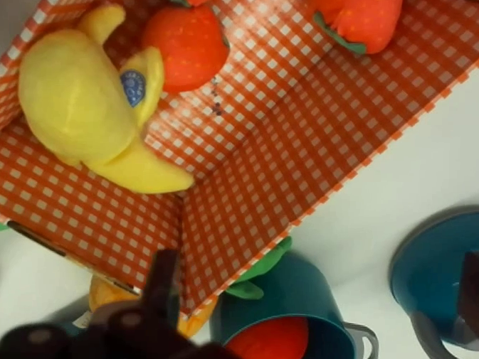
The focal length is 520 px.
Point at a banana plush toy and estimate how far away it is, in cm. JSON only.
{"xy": [89, 104], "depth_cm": 24.1}
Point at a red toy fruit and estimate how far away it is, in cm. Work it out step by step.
Position in the image: (183, 34)
Edge pixels: (168, 7), (204, 83)
Size in pixels = sqrt((204 - 168)^2 + (83 - 7)^2) = 84 px
Physical size: about 4.6 cm
Distance = focal length * physical size / size in pixels = 520 * 4.6 / 84 = 28.5 cm
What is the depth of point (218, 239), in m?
0.349
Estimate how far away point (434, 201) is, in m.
0.440
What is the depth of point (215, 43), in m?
0.296
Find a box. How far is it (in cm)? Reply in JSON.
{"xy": [275, 132], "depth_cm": 35.4}
